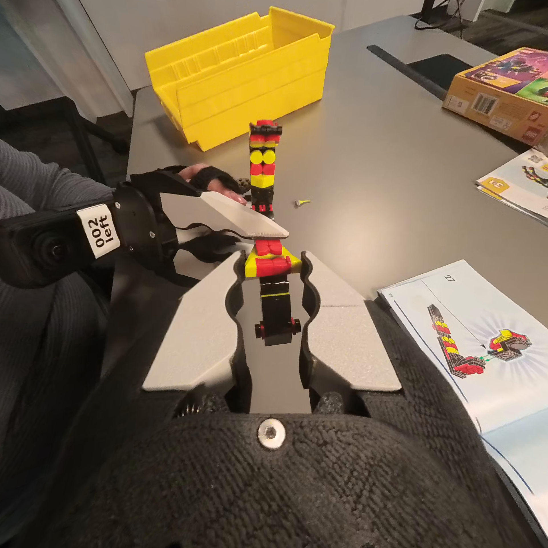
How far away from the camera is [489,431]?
0.174 meters

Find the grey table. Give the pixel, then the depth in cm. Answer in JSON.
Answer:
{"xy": [385, 177], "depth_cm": 32.9}

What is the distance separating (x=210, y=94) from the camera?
354mm

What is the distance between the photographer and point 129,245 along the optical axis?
0.215 meters

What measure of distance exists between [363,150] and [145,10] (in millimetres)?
2766

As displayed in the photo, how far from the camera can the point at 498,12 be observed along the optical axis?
223.4 cm

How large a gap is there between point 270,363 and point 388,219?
226 mm

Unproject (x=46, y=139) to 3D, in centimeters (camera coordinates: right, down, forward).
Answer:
(-202.3, -119.4, 204.8)

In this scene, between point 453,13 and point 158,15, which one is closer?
point 158,15

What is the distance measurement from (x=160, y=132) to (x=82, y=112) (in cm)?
244.3

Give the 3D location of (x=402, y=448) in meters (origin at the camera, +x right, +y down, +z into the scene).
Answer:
(0.027, 0.036, 0.048)

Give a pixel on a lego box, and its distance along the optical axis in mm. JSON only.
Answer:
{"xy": [501, 89], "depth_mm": 318}

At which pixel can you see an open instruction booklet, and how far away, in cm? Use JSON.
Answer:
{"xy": [474, 356], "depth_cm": 19.2}

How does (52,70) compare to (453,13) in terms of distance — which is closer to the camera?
(52,70)

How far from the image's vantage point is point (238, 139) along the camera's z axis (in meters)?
0.427

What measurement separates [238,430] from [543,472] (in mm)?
231

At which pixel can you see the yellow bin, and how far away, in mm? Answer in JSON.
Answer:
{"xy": [240, 74], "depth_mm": 353}

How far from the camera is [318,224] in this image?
11.92 inches

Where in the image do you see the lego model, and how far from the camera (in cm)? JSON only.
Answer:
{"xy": [271, 261], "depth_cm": 13.1}

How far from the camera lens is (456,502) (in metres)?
0.041

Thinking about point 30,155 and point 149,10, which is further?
point 149,10

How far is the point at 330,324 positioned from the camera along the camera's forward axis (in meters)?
0.083
